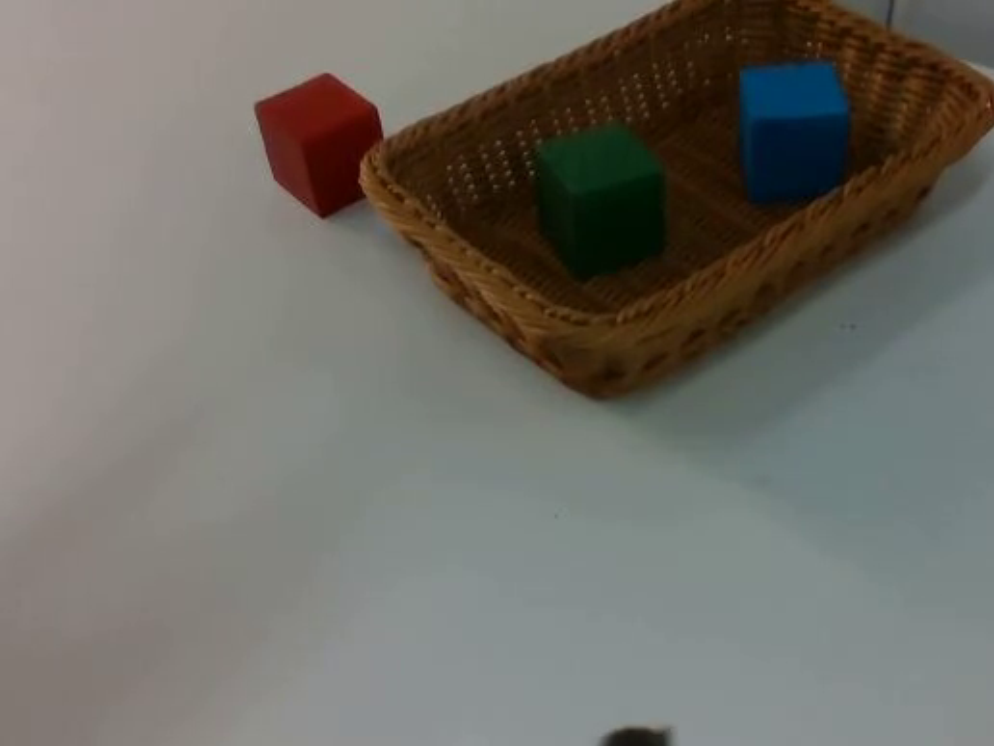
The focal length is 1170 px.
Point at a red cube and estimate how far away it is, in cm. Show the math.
Location: (318, 126)
Edges: (272, 167), (378, 121)
Span in pixels = √((378 - 272)² + (167 - 121)²) = 116 px
Actual span ≈ 6.7 cm
Depth = focal length × actual span / span in pixels = 1170 × 6.7 / 116 = 67.6 cm
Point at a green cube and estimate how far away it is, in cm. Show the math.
Location: (598, 178)
Edges: (585, 132), (619, 268)
Span in pixels = √((619 - 585)² + (268 - 132)²) = 140 px
Actual span ≈ 6.8 cm
Depth = focal length × actual span / span in pixels = 1170 × 6.8 / 140 = 56.8 cm
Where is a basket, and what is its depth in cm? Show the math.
Location: (451, 180)
Edges: (449, 295), (936, 51)
Span in pixels = √((936 - 449)² + (295 - 51)²) = 545 px
Actual span ≈ 28.5 cm
Depth = focal length × actual span / span in pixels = 1170 × 28.5 / 545 = 61.2 cm
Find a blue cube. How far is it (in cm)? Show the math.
Location: (794, 103)
Edges: (794, 64), (794, 201)
Span in pixels = 201 - 64 = 137 px
Actual span ≈ 6.9 cm
Depth = focal length × actual span / span in pixels = 1170 × 6.9 / 137 = 58.9 cm
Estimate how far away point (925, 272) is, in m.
0.605
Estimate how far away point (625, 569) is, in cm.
48.4
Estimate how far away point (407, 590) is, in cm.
48.0
